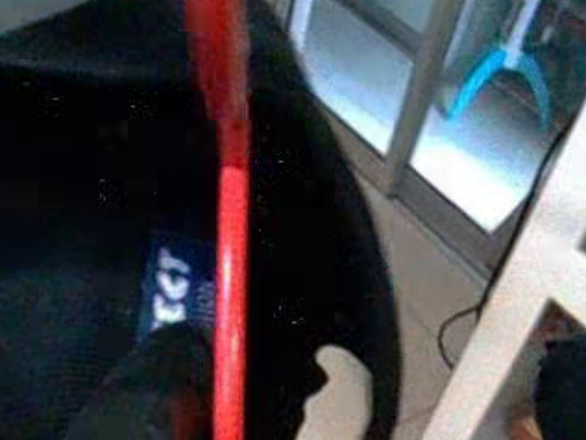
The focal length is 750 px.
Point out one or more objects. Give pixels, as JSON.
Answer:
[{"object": "red hanger", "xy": [230, 206]}]

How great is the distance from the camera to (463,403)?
0.855 metres

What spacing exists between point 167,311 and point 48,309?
0.020m

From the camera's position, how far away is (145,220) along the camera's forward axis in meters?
0.125

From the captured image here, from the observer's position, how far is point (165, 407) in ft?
0.254

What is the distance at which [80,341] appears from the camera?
0.384 feet

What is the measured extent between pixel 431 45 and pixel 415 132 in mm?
168

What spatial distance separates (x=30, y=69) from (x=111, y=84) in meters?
0.014

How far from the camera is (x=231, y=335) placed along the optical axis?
0.090 meters

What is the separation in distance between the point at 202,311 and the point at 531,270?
0.673 metres

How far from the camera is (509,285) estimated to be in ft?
2.507

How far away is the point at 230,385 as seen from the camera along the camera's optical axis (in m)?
0.087

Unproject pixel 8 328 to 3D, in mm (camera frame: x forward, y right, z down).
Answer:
(118, -45, 17)

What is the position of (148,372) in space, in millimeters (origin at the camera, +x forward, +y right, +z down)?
(85, -16, 18)

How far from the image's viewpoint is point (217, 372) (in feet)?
0.286
